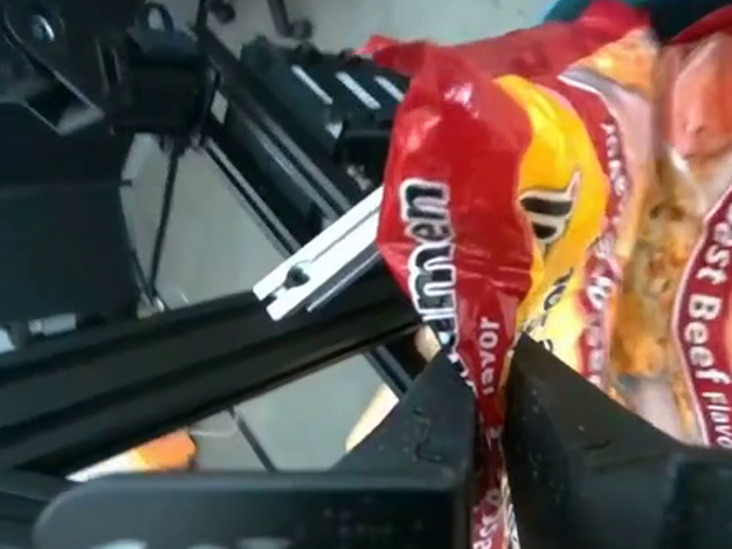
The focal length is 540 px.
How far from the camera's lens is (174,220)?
7.602ft

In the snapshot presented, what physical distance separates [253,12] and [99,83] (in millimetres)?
1505

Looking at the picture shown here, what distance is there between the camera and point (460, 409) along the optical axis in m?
0.07

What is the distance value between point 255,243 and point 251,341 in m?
1.71

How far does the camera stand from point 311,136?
352 mm

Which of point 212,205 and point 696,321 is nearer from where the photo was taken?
point 696,321

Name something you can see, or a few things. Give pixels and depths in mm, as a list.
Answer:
- red-and-yellow roast-beef packet [623,209]: 122 mm

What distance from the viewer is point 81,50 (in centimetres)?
32.8

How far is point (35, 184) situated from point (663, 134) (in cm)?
269.8

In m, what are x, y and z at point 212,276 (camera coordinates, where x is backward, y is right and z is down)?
(-2.164, -0.589, 0.009)

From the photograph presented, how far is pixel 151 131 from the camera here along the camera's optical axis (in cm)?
39.2

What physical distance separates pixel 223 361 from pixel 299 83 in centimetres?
23.1

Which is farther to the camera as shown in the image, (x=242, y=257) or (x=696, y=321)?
(x=242, y=257)

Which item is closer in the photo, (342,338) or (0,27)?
(342,338)

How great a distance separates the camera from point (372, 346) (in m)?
0.25

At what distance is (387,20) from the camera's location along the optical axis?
1.31m

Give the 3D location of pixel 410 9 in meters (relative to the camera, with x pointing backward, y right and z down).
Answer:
(-1.250, 0.107, -0.621)

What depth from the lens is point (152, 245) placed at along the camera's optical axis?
250.2cm
